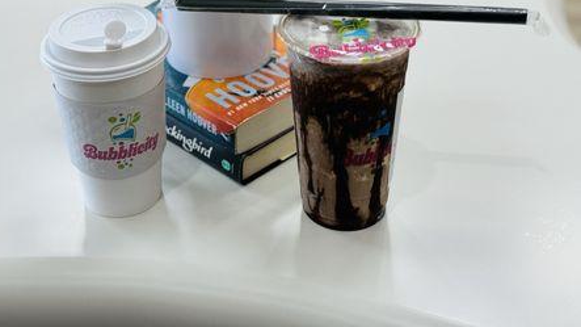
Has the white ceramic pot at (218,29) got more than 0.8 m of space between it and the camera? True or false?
true

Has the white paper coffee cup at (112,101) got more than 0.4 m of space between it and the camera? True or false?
true

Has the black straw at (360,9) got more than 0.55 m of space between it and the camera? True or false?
true

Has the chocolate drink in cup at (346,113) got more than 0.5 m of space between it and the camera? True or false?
true

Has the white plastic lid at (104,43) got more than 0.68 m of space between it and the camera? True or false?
true

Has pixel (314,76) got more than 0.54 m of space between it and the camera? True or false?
true

